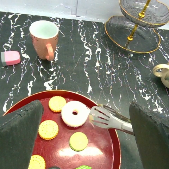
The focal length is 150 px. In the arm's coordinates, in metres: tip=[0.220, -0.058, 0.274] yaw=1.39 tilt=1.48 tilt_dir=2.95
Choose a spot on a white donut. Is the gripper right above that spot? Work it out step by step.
White donut: pixel (74, 113)
Going straight down, the gripper lands at: (66, 153)
Gap right in the image ≈ 0.014 m
Gap up in the image ≈ 0.099 m
Image right, in the arm's axes = (cos(yaw), sin(yaw)) = (cos(1.39), sin(1.39)) = (0.180, 0.984)
Image up, in the arm's axes = (-sin(yaw), cos(yaw)) = (-0.984, 0.180)
Move = gap right × image right + gap up × image up = 0.014 × (0.180, 0.984) + 0.099 × (-0.984, 0.180) = (-0.095, 0.032) m
New position = tip + move = (0.220, -0.058) + (-0.095, 0.032) = (0.125, -0.026) m
Distance to move = √((-0.095)² + 0.032²) = 0.100 m
Lined up (within 0.02 m)? 0.100 ≥ 0.02, so no
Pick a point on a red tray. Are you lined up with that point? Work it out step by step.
Red tray: pixel (115, 141)
Going straight down, the gripper lands at: (66, 153)
Gap right in the image ≈ 0.120 m
Gap up in the image ≈ 0.031 m
Image right, in the arm's axes = (cos(yaw), sin(yaw)) = (cos(1.39), sin(1.39)) = (0.180, 0.984)
Image up, in the arm's axes = (-sin(yaw), cos(yaw)) = (-0.984, 0.180)
Move = gap right × image right + gap up × image up = 0.120 × (0.180, 0.984) + 0.031 × (-0.984, 0.180) = (-0.009, 0.124) m
New position = tip + move = (0.220, -0.058) + (-0.009, 0.124) = (0.211, 0.066) m
Distance to move = √((-0.009)² + 0.124²) = 0.124 m
Lined up (within 0.02 m)? 0.124 ≥ 0.02, so no
